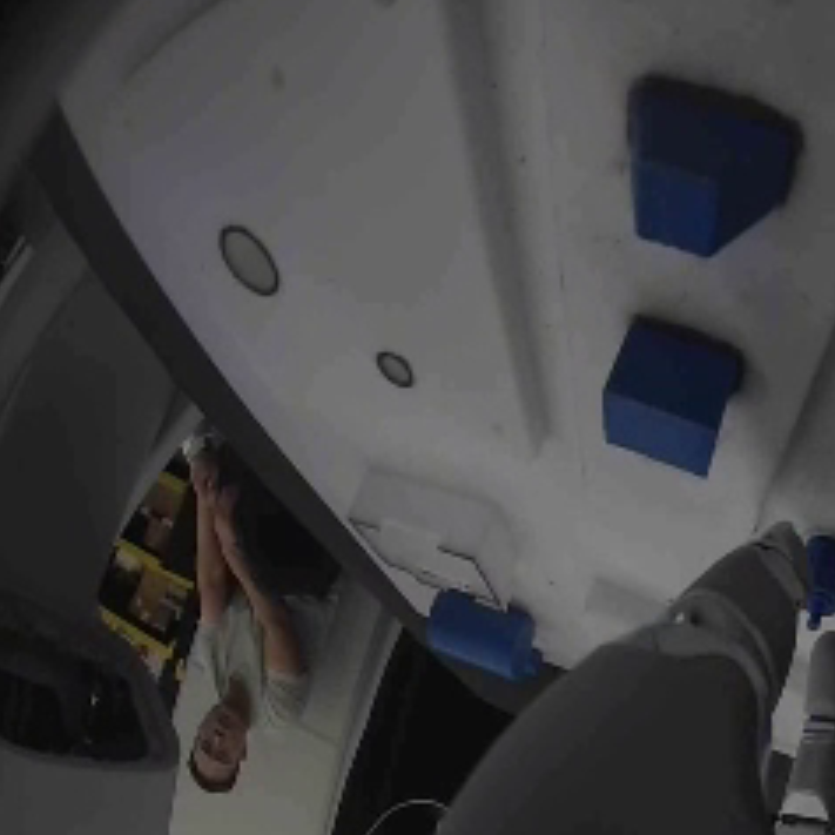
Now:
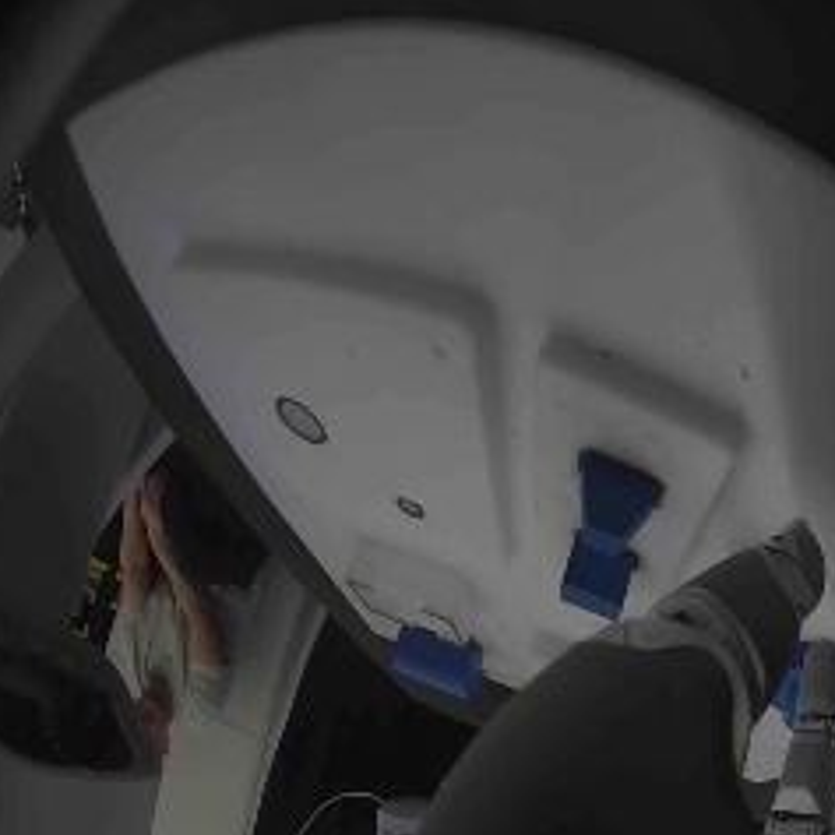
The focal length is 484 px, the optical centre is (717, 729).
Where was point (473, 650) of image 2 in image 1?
[520, 618]
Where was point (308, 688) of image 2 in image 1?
[384, 696]
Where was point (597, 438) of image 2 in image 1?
[664, 56]
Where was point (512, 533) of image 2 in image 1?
[542, 392]
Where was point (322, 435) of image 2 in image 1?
[275, 275]
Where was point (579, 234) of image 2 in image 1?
out of view
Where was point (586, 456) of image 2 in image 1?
[644, 103]
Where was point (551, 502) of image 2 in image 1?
[587, 262]
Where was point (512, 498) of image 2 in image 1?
[534, 314]
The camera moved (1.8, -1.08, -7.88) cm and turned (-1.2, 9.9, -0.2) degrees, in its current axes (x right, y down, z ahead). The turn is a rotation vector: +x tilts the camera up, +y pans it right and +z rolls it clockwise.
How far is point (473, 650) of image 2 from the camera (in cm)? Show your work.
Match in image 1: (520, 618)
Lens distortion: too large to triangulate
Depth ≈ 31.6 cm
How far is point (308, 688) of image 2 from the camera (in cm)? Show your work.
Match in image 1: (384, 696)
Lens distortion: too large to triangulate
Depth ≈ 124.9 cm
